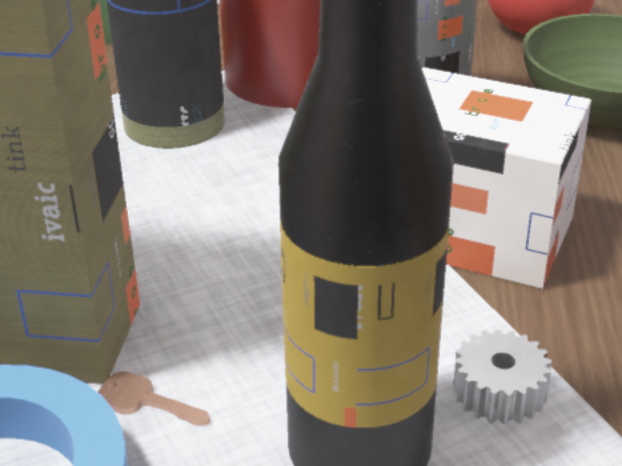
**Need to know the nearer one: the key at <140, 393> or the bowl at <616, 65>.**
the key

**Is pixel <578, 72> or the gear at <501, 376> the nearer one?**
the gear at <501, 376>

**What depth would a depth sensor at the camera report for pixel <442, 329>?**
~19.2 in

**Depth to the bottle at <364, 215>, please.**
~12.9 in

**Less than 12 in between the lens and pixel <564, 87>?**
no

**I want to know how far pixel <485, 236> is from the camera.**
~20.0 in

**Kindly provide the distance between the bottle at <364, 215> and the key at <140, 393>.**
~6.7 in

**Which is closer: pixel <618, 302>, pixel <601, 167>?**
pixel <618, 302>

